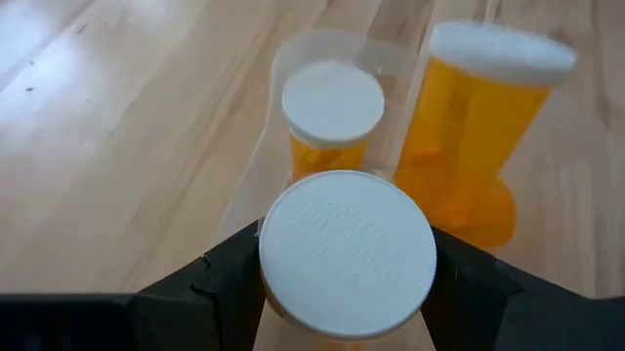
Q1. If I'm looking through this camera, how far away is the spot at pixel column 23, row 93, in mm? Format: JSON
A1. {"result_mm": 219}

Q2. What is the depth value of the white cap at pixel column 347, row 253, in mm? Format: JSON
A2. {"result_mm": 79}

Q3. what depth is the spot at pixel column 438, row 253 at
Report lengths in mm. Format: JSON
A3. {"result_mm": 81}

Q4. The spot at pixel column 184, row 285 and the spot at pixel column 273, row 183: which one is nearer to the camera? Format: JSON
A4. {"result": "spot at pixel column 184, row 285"}

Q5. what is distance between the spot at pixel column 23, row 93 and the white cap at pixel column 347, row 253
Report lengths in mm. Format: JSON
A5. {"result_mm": 265}

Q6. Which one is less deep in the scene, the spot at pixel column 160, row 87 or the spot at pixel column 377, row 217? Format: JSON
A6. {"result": "spot at pixel column 377, row 217"}

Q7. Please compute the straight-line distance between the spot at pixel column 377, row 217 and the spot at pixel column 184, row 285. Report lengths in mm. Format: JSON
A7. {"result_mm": 49}

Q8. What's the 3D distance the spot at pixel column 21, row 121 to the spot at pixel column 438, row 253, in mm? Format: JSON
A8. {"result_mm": 267}

